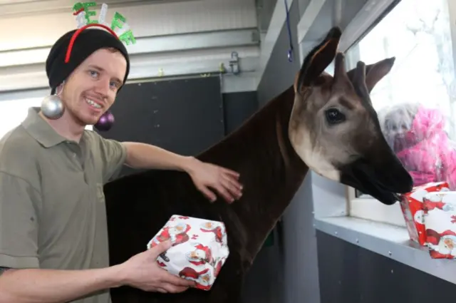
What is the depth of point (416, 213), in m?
0.874
